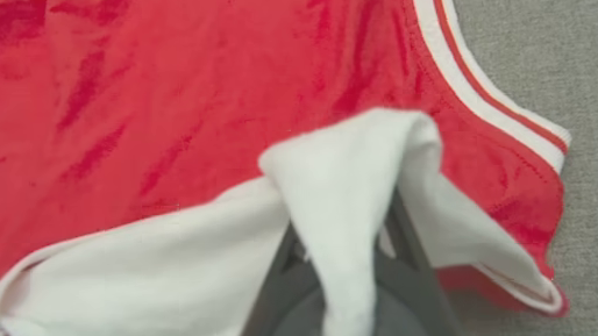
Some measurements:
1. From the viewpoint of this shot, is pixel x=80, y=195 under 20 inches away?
yep
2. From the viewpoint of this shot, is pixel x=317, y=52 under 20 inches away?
yep
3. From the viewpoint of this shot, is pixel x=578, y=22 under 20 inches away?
yep
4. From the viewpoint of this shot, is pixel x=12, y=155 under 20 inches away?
yep
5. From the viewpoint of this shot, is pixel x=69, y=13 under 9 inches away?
nope
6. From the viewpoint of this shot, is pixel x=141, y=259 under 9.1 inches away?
yep
